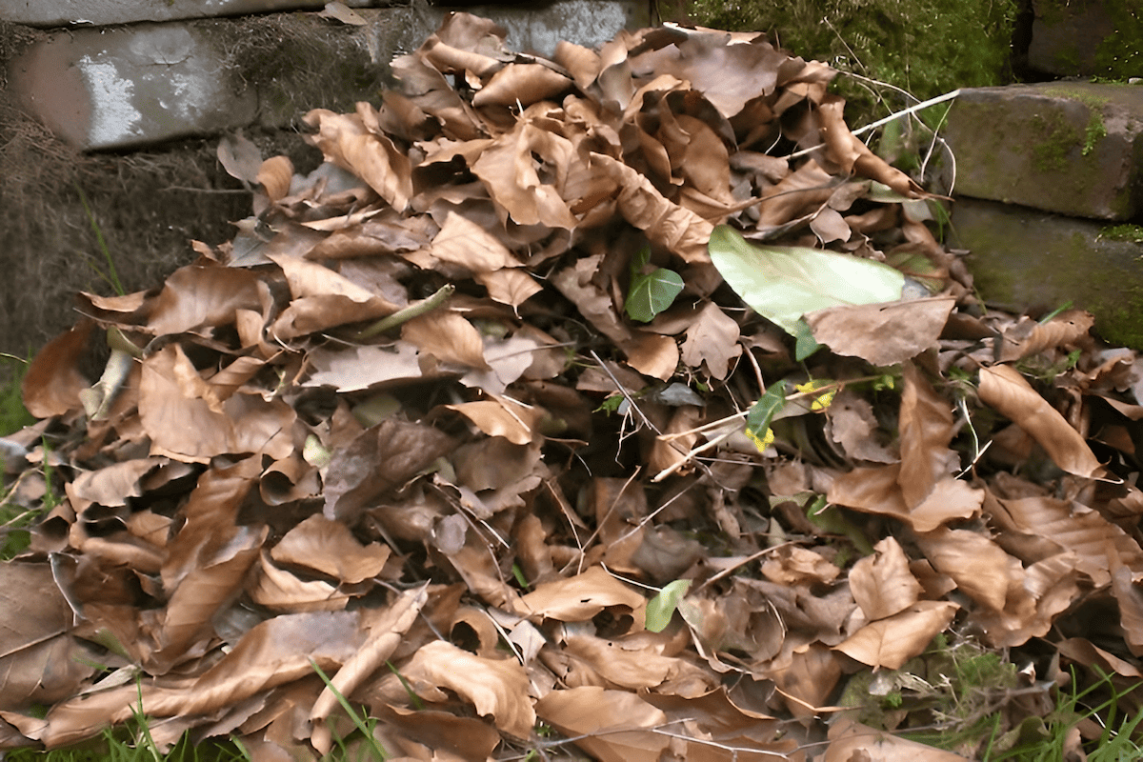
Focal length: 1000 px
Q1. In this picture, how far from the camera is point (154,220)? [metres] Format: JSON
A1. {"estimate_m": 0.788}

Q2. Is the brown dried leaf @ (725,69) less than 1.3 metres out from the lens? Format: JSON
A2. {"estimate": true}

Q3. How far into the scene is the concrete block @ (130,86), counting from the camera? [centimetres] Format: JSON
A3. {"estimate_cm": 76.0}

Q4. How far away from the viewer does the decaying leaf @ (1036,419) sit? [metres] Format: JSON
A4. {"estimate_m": 0.671}

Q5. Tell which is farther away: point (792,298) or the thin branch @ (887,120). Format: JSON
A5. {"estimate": "thin branch @ (887,120)"}

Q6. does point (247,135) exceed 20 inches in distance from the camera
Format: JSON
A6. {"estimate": true}

